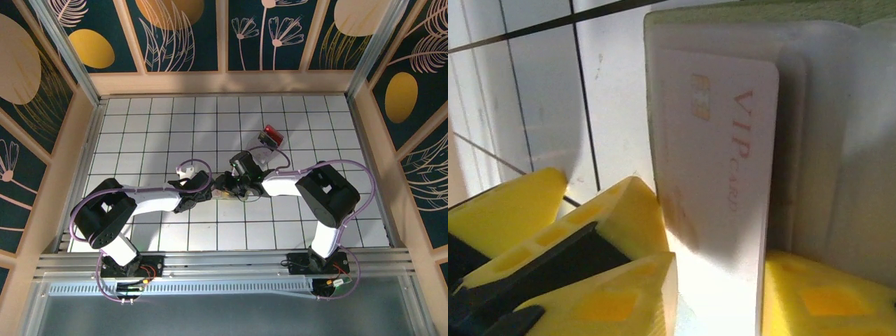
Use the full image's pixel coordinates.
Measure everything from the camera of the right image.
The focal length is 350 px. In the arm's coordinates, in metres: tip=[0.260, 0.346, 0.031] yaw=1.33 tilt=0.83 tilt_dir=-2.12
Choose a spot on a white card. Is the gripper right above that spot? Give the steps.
White card: pixel (717, 145)
Where the gripper would land: (734, 257)
Error right in the image ≈ -0.004 m
Error up in the image ≈ 0.031 m
Image right, in the arm's axes = (cos(yaw), sin(yaw)) = (cos(1.33), sin(1.33)) = (0.238, 0.971)
Image up, in the arm's axes = (-sin(yaw), cos(yaw)) = (-0.971, 0.238)
Move = error right · image right + error up · image up = -0.004 · (0.238, 0.971) + 0.031 · (-0.971, 0.238) = (-0.031, 0.003) m
Target = tip + move = (0.260, 0.346) + (-0.031, 0.003) = (0.229, 0.349) m
Length of the move = √((-0.031)² + 0.003²) = 0.031 m
Lined up (within 0.02 m)? 0.031 ≥ 0.02, so no
